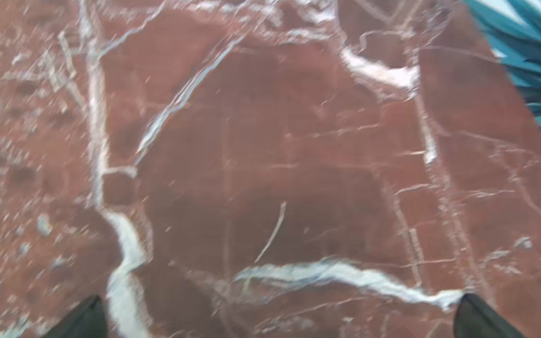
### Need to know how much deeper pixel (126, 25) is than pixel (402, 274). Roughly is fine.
About 0.04m

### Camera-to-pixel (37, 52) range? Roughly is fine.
About 0.21m

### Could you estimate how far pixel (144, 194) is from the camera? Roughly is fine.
About 0.19m

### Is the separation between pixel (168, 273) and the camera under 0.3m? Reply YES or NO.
YES

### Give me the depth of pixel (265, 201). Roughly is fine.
About 0.20m

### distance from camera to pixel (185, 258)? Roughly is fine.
About 0.18m

